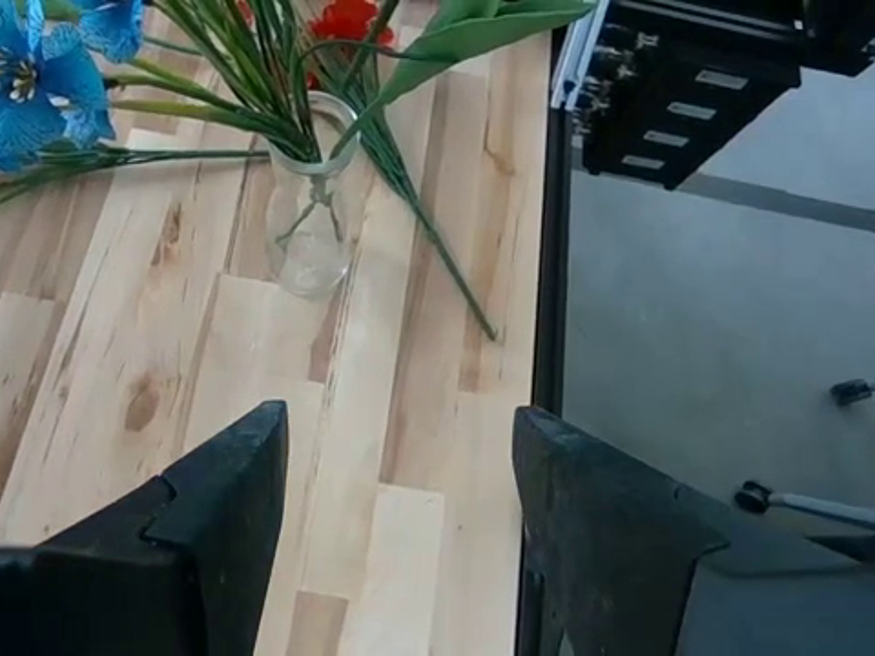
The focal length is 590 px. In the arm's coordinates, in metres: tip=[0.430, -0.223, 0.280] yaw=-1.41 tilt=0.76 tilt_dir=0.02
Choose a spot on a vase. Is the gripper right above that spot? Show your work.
Vase: pixel (325, 263)
Going straight down, the gripper lands at: (315, 538)
Error right in the picture ~ 0.001 m
Error up in the picture ~ 0.180 m
Picture right, in the arm's axes = (cos(yaw), sin(yaw)) = (cos(-1.41), sin(-1.41)) = (0.160, -0.987)
Picture up, in the arm's axes = (-sin(yaw), cos(yaw)) = (0.987, 0.160)
Move = error right * picture right + error up * picture up = 0.001 * (0.160, -0.987) + 0.180 * (0.987, 0.160) = (0.178, 0.028) m
Target = tip + move = (0.430, -0.223) + (0.178, 0.028) = (0.608, -0.195) m
Length of the move = sqrt(0.178**2 + 0.028**2) = 0.180 m
Lined up (within 0.02 m)? 0.180 >= 0.02, so no
